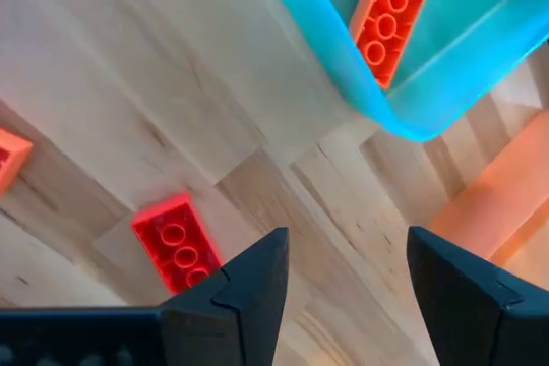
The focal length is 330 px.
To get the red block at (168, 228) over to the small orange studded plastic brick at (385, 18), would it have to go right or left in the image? right
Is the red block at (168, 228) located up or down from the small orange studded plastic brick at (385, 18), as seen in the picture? down
